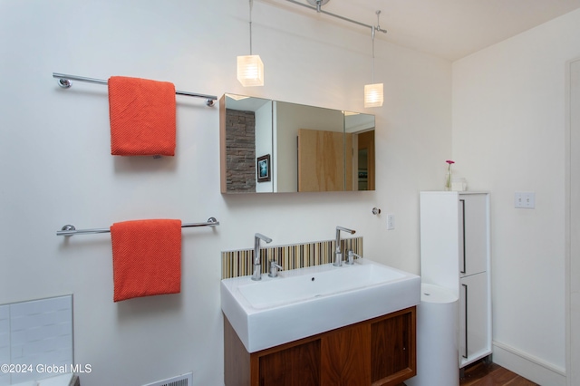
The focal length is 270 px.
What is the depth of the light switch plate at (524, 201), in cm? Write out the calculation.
Opposite edges: (514, 200), (535, 200)
Actual span ≈ 14.7 cm
Span in pixels = 535 - 514 = 21 px
Distance from the camera = focal length * actual span / span in pixels = 270 * 14.7 / 21 = 189.0 cm
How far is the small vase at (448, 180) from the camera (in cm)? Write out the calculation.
Opposite edges: (449, 166), (448, 190)
Actual span ≈ 20.4 cm
Span in pixels = sqrt((449 - 448)^2 + (190 - 166)^2) = 24 px
Distance from the camera = focal length * actual span / span in pixels = 270 * 20.4 / 24 = 229.5 cm
